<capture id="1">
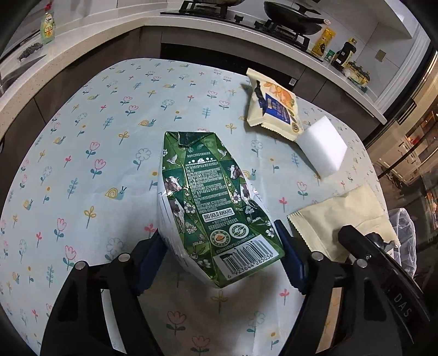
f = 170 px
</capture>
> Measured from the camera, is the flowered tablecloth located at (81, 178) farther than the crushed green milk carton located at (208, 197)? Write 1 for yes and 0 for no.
1
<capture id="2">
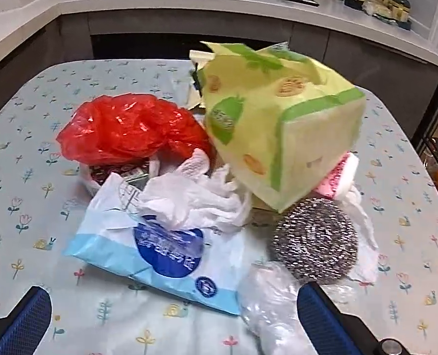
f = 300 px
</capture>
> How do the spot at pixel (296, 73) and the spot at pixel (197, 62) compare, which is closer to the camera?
the spot at pixel (296, 73)
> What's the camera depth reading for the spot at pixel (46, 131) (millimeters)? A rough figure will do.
about 362 millimeters
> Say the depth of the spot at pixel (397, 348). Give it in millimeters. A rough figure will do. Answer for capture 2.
about 67 millimeters
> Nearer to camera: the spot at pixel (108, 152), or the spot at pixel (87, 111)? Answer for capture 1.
the spot at pixel (108, 152)
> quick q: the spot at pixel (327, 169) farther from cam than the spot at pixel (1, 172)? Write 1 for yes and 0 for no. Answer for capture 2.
0
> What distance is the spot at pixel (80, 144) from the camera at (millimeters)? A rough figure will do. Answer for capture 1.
about 152 millimeters
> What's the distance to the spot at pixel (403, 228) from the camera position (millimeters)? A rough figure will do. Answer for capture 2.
about 299 millimeters
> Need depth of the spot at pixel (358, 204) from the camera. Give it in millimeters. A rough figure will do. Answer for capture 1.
about 138 millimeters
